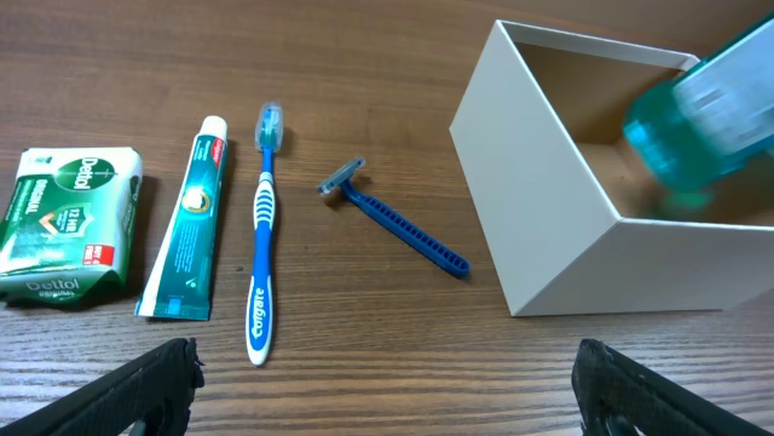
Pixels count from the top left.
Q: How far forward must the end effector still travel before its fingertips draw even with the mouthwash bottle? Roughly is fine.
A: 19 centimeters
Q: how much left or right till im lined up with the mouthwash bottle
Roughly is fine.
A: right by 21 centimeters
